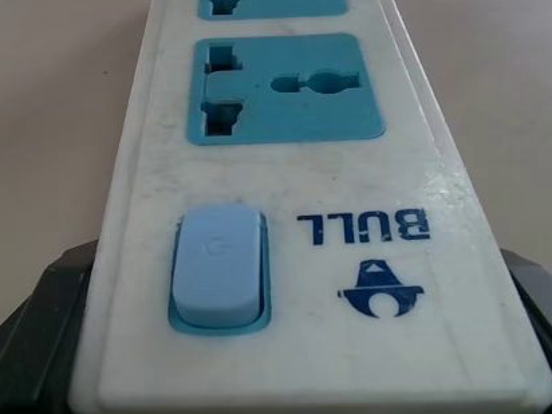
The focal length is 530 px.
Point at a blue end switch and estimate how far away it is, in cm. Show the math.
Position in the image: (219, 268)
Endpoints: (173, 267), (265, 267)
Apparent size = 265 − 173 = 92 px
Physical size ≈ 1.2 cm
Distance from the camera = focal length × physical size / apparent size = 530 × 1.2 / 92 = 6.9 cm
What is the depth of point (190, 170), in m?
0.082
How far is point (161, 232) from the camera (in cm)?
7.4
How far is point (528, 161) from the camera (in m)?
0.133
